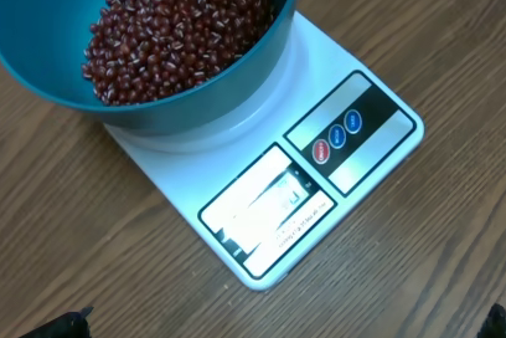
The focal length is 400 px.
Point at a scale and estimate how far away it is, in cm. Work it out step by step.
Location: (268, 173)
Opposite edges: (183, 214), (352, 56)
Size in the image = √((352 − 183)² + (214 − 56)²) = 231 px
Physical size ≈ 15.1 cm
Depth = focal length × physical size / size in the image = 400 × 15.1 / 231 = 26.1 cm
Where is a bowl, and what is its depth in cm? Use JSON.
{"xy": [42, 1], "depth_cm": 23.3}
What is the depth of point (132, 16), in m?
0.257
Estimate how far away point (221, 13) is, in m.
0.243
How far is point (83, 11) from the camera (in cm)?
26.0
